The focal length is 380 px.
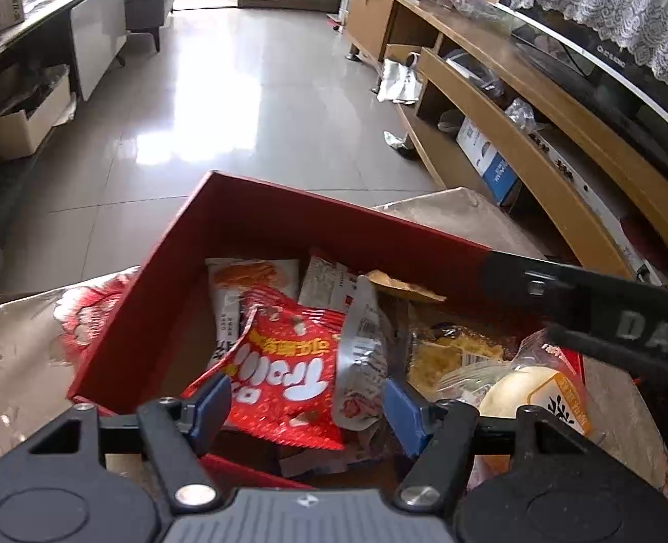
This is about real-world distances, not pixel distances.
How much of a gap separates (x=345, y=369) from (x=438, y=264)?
0.121 meters

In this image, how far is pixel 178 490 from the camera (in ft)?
0.187

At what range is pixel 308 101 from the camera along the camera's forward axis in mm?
1121

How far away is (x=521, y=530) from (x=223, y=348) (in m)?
0.190

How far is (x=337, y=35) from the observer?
5.668ft

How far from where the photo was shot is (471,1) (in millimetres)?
803

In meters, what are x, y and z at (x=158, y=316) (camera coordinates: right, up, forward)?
(-0.109, -0.027, 0.219)

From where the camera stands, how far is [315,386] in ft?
0.601

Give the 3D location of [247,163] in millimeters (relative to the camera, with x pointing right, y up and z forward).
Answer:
(-198, 253, 849)

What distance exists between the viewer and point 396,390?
0.398ft

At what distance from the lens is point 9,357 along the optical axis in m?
0.199

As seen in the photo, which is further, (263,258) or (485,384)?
(263,258)

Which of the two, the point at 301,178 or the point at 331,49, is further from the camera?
the point at 331,49

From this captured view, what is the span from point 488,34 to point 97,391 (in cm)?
96.6

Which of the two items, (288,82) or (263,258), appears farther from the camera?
(288,82)

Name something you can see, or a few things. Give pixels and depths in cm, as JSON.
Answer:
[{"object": "wrapped pale round bun", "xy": [525, 389], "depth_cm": 15.6}, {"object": "red cardboard box", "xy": [140, 327], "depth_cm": 19.8}, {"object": "gold wrapper", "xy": [401, 286], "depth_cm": 23.5}, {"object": "grey foil snack pouch", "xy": [363, 348], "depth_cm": 20.1}, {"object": "worktop", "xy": [6, 348], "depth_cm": 20.2}, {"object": "red snack bag", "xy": [289, 373], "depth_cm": 19.0}]

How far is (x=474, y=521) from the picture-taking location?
0.162 ft

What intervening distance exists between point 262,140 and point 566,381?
2.971 ft
